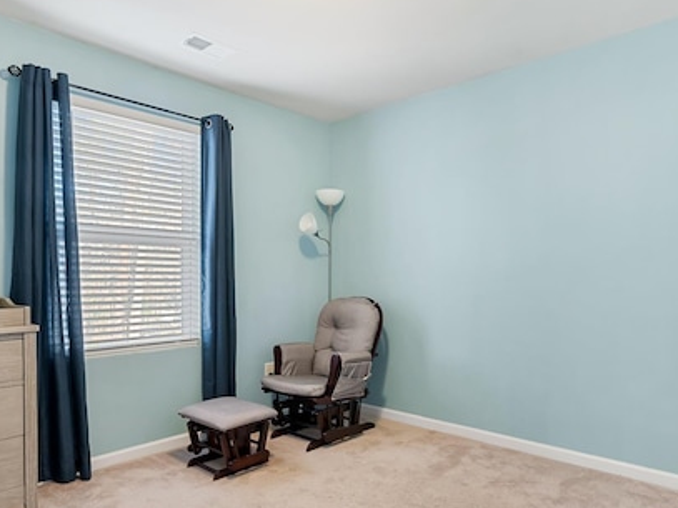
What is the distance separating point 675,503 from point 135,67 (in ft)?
12.5

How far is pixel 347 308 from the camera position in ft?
12.4

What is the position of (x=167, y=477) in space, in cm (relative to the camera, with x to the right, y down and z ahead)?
(-93, 122, 276)

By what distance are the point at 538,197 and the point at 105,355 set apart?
2743 mm

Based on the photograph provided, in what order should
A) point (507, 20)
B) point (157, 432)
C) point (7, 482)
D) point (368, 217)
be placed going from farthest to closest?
point (368, 217) > point (157, 432) > point (507, 20) > point (7, 482)

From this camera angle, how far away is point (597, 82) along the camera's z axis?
2839 mm

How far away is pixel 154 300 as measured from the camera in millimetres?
3252

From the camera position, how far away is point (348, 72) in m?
3.34

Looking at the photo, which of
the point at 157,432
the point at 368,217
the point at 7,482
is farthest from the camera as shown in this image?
the point at 368,217

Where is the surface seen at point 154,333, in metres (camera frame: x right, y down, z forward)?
(-1.15, 0.51, 3.23)

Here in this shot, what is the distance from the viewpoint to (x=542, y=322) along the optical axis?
301cm

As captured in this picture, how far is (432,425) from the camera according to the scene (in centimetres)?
353

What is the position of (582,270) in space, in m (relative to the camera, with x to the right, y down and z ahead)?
(1.41, 0.10, 2.85)

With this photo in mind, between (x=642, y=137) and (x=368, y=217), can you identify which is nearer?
(x=642, y=137)

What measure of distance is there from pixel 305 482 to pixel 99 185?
2.04 metres

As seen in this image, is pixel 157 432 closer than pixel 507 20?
No

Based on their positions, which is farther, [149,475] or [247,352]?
[247,352]

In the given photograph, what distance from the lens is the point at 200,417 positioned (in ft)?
9.26

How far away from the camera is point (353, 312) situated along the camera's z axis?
12.2ft

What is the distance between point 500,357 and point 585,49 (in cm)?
191

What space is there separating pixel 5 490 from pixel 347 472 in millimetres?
1574

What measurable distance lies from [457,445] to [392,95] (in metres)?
2.50

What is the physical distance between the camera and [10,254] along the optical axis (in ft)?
8.80
